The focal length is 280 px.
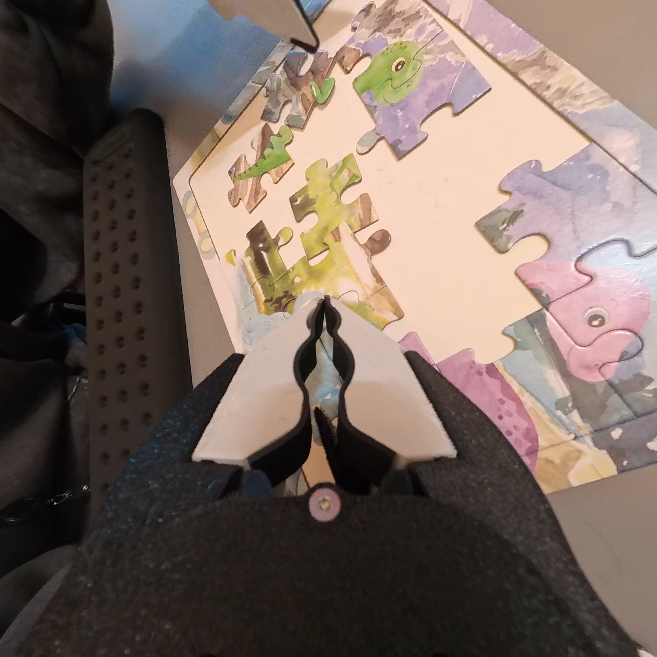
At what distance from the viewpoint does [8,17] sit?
0.203 m

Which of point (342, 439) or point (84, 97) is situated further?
point (84, 97)

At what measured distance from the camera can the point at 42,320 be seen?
374mm

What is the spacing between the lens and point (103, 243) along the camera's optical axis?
0.246 meters

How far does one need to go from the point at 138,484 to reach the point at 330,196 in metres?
0.159

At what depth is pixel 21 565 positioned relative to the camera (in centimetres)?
25.8

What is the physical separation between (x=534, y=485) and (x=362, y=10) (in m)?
0.247

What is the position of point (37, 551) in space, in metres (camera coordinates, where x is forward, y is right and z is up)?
(0.283, -0.298, -0.229)

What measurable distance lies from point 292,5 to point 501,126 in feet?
0.405

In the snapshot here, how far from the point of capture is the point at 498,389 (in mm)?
114

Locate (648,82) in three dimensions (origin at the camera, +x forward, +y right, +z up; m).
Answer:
(0.100, 0.117, 0.090)

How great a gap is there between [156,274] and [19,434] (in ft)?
0.913

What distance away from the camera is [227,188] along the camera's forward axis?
0.209 m

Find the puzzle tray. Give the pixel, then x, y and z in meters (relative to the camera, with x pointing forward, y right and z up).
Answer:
(444,199), at (0.132, 0.056, 0.062)

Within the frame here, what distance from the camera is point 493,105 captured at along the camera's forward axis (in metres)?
0.125

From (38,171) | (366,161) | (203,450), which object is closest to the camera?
(203,450)

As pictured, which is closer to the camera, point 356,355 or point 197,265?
point 356,355

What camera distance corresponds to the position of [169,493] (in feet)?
0.187
